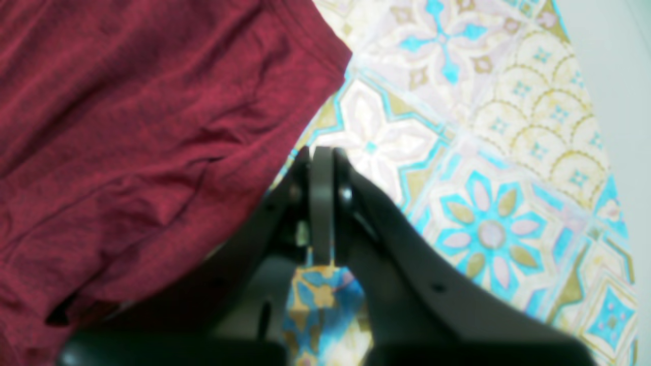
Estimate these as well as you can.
How far off is the spot at x=239, y=158 from whoever took this picture in centimeters? 16.7 cm
Give me the range from the camera to the spot at x=551, y=279. Measure in centimeters. 16.5 cm
distance from the spot at x=366, y=138 to the spot at x=363, y=263 in centimeters? 10.5 cm
From the camera, how far is the spot at x=366, y=138 in centimeters? 17.8 cm
If I'm looking through this camera, how far away is the spot at x=250, y=57 in centimeters? 18.1 cm
For the log: distance between the spot at x=250, y=57 and the spot at x=173, y=221 in centimeters? 11.3 cm
From where the camera sits, does the spot at x=173, y=221 lie nearer than the spot at x=363, y=263? Answer yes or no. no
Measure the spot at x=239, y=158 to the spot at x=365, y=66, straight line. Measure in centimeters. 10.1 cm
